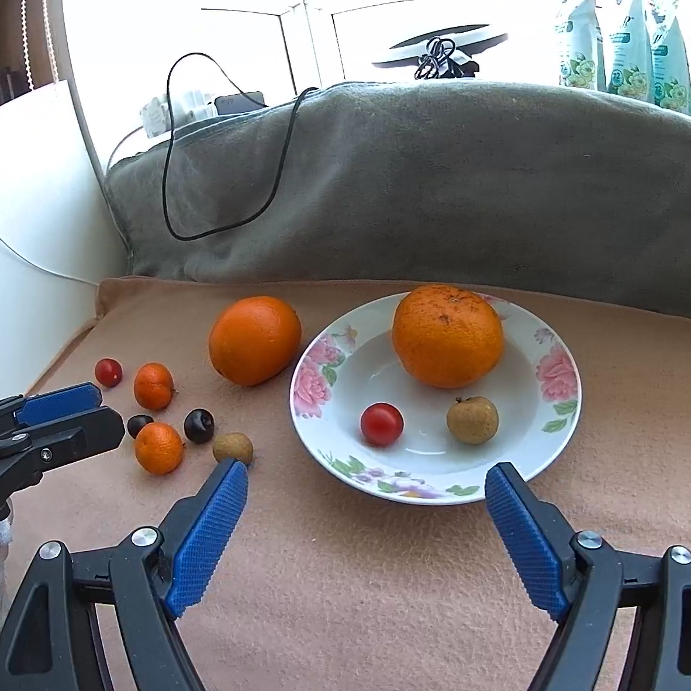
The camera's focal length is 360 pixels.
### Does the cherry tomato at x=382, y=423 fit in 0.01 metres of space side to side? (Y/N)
N

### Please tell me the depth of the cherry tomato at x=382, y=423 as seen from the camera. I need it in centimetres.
~20.2 centimetres

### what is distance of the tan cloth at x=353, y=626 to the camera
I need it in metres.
~0.138 metres

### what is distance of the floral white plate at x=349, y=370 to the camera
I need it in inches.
~9.9 inches

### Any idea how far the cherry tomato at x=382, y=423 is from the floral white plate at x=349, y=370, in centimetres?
~6.1 centimetres

